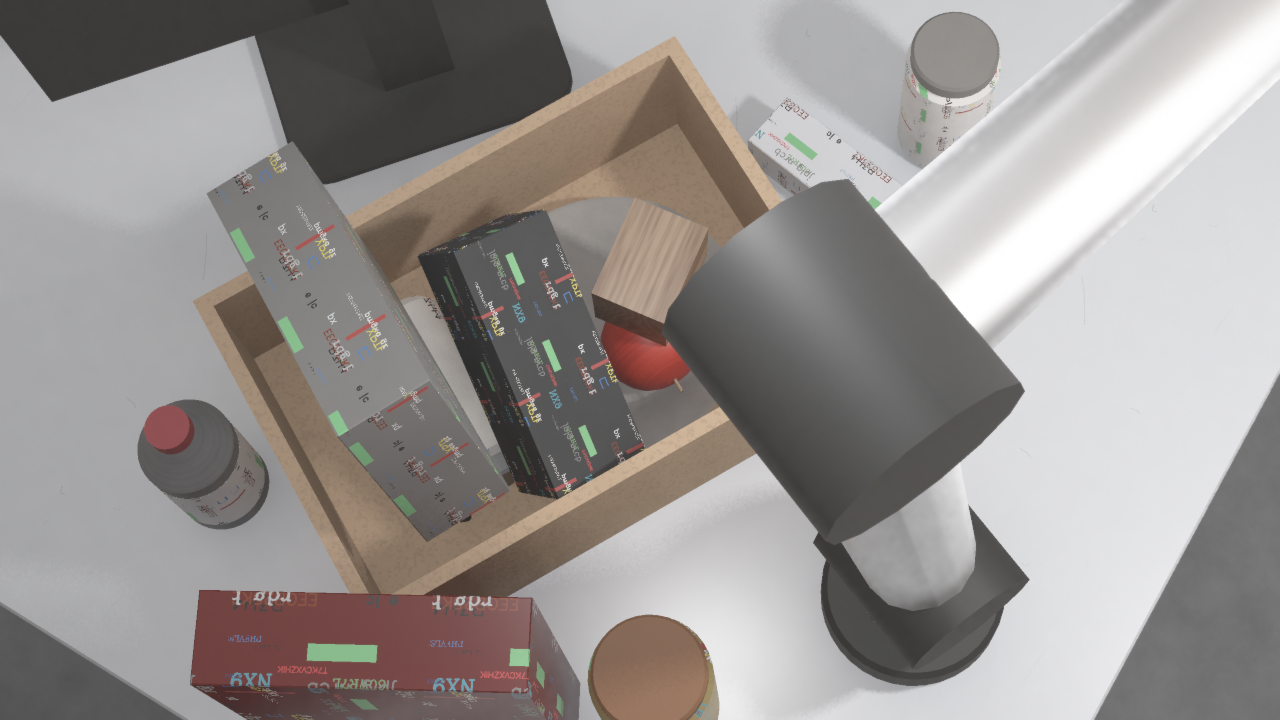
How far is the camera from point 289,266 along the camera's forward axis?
1.320 meters

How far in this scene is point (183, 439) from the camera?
1.398 meters

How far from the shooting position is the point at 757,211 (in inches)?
58.88

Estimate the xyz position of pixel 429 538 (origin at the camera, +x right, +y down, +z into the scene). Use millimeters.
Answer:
(-137, 116, 1393)

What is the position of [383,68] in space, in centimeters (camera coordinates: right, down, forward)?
(-19.0, -21.6, 158.6)

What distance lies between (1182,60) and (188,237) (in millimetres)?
907

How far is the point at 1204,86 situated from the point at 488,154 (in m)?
0.674

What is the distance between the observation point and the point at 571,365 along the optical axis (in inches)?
55.42

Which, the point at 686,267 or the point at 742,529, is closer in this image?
the point at 686,267

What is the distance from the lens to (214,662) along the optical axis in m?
1.203

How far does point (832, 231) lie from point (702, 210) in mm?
796

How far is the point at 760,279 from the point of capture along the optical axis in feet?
2.570

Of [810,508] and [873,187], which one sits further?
[873,187]

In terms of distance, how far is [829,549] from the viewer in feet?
4.488

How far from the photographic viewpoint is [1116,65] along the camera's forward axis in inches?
34.92

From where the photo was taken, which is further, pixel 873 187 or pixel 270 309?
pixel 873 187

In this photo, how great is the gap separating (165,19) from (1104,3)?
0.692 meters

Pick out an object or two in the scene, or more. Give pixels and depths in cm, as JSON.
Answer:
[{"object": "jar", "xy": [652, 672], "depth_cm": 133.9}]
